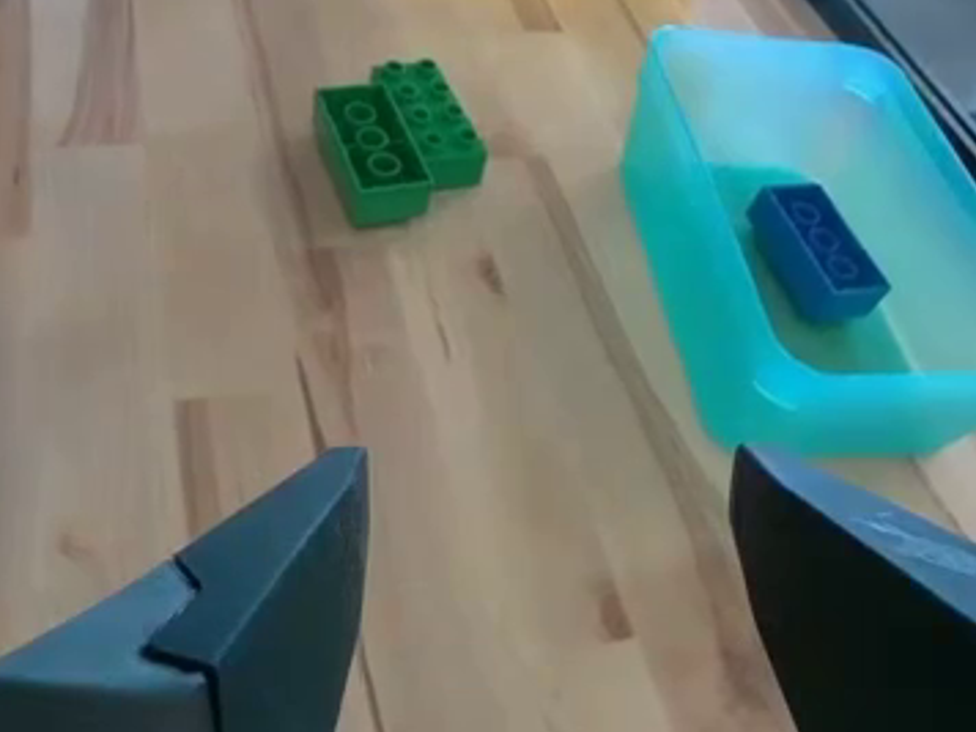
If columns are counted from the image's left edge, is the green block at x=374, y=165's column number minus the blue block at x=826, y=270's positive or negative?
Negative.
With the origin at the blue block at x=826, y=270 and x increasing to the left in the image, is the green block at x=374, y=165's x coordinate positive or negative?
Positive.
